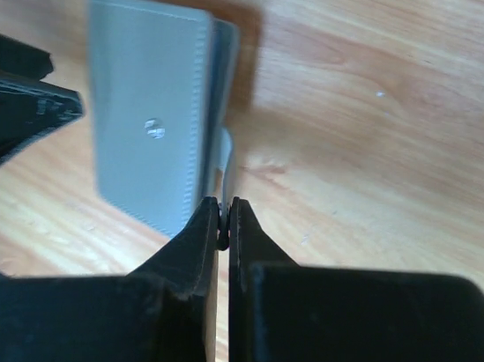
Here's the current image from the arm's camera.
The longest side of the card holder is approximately 10.3 cm.
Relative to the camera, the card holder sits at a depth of 14.9 cm.
